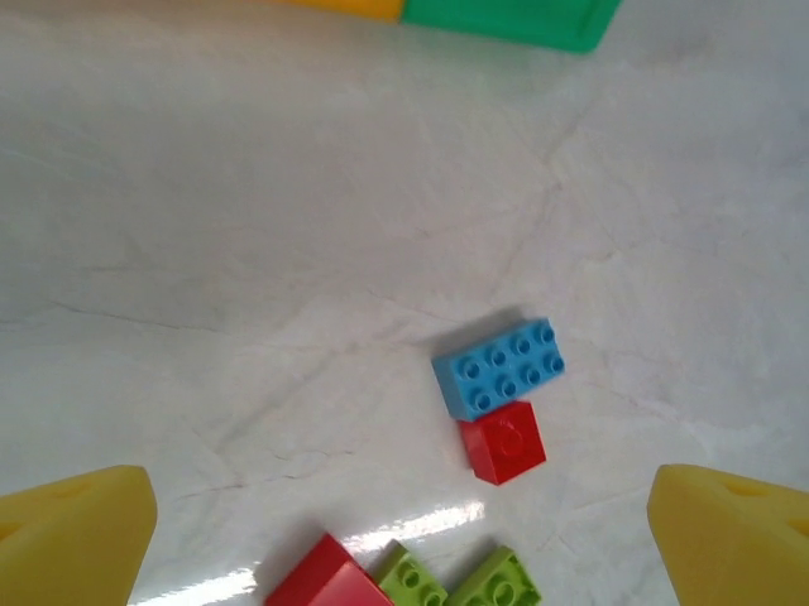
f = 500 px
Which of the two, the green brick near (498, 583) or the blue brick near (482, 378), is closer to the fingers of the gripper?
the blue brick
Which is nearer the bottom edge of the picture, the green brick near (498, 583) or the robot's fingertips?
the green brick near (498, 583)
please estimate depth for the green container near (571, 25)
262 millimeters
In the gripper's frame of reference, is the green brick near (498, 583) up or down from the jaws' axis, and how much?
157 millimeters down
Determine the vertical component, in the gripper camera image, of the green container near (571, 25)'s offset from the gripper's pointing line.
91 millimeters up
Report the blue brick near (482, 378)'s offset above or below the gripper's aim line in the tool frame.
65 millimeters down
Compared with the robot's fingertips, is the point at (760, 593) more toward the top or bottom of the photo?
bottom
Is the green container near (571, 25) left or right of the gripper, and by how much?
93 millimeters to the right
